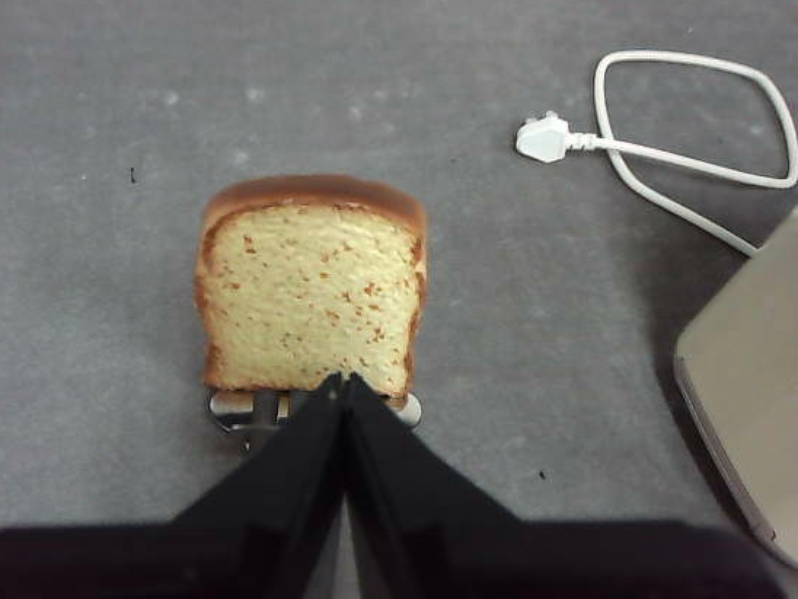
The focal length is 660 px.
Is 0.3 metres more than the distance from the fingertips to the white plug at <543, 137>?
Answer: nope
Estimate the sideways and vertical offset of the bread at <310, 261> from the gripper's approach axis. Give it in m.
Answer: left: 0.014 metres and down: 0.031 metres
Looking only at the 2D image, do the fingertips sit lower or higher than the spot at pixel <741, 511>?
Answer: higher
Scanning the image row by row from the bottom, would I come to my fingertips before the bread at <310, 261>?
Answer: yep
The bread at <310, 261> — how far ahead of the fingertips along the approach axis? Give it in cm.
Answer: 16.1 centimetres
